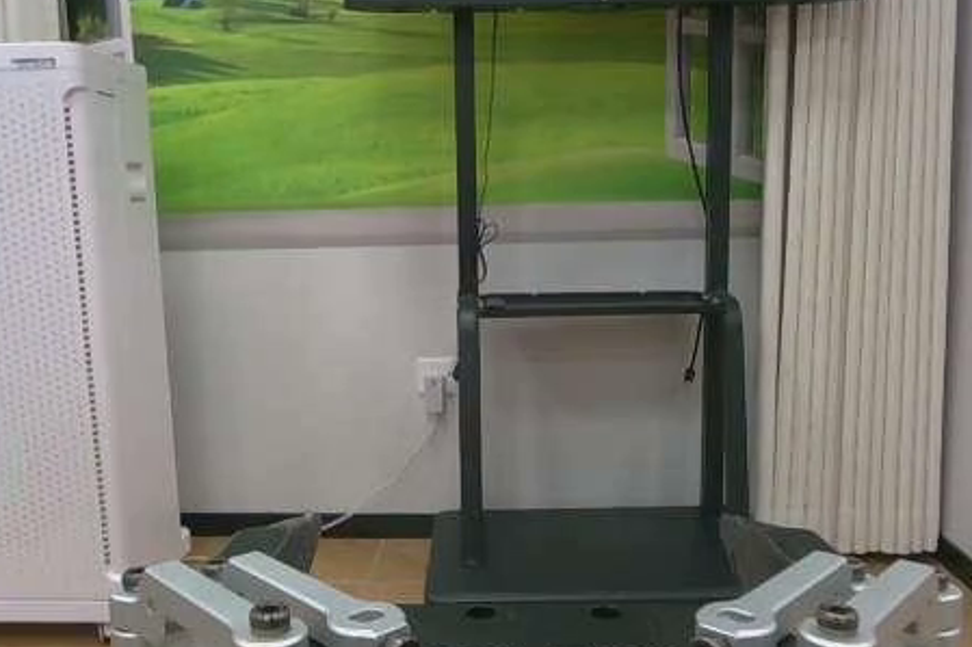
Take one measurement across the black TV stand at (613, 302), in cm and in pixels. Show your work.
Physical span ≈ 54.4 cm
Opposite edges: (456, 304), (733, 301)
Apparent span = √((733 - 456)² + (304 - 301)²) = 277 px
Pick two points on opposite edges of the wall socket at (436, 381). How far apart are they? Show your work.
Physical span ≈ 12.9 cm
Opposite edges: (436, 358), (436, 414)
Apparent span = 414 - 358 = 56 px
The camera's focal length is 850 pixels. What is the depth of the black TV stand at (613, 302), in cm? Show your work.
Depth = focal length · physical span / apparent span = 850 · 54.4 / 277 = 166.9 cm
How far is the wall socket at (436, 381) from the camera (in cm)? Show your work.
Depth = focal length · physical span / apparent span = 850 · 12.9 / 56 = 195.8 cm
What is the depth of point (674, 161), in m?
1.849
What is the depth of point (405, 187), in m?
1.889
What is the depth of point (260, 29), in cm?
184.6
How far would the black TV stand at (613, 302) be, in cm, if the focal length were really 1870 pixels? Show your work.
Depth = focal length · physical span / apparent span = 1870 · 54.4 / 277 = 367.2 cm
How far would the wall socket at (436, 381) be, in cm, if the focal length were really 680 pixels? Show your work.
Depth = focal length · physical span / apparent span = 680 · 12.9 / 56 = 156.6 cm
